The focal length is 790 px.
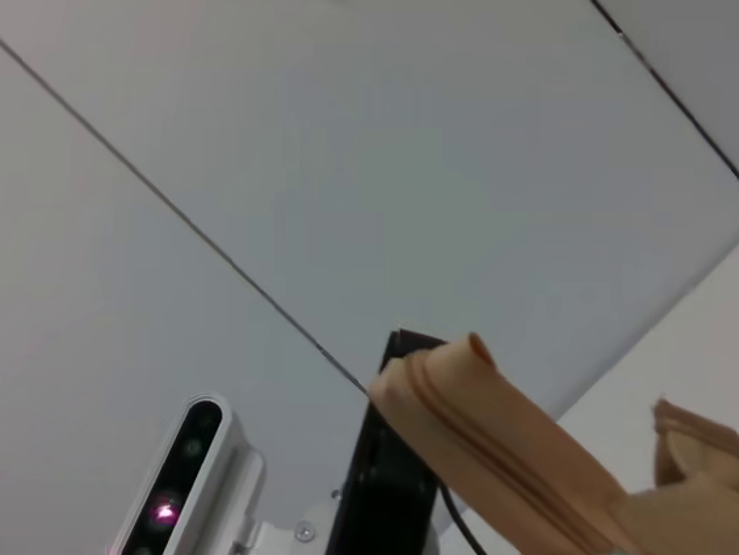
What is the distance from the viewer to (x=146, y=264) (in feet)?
2.30

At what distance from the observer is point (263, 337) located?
0.72 metres

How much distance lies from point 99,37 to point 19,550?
457mm

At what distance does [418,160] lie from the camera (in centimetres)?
72.3

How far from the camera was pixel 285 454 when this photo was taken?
741 mm

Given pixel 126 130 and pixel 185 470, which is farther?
pixel 126 130

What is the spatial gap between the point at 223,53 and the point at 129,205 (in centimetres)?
15.5

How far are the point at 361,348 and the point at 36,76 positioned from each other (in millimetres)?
365

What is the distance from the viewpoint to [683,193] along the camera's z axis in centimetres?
76.2

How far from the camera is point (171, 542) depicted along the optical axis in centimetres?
26.7

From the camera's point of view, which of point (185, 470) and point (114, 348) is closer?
point (185, 470)

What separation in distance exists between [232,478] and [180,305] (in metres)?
0.44

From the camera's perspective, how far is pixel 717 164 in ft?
2.50

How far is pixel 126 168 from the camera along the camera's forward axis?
688 millimetres

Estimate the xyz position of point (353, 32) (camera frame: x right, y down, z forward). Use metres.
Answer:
(-0.014, -0.215, 0.699)

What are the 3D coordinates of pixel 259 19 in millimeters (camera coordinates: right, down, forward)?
(-95, -223, 687)

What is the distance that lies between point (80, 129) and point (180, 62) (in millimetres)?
102

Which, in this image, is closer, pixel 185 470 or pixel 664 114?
pixel 185 470

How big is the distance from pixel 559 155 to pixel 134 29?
1.288 ft

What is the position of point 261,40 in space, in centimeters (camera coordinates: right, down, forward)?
(-9.3, -20.5, 68.9)

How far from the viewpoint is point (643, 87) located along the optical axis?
74.4 cm
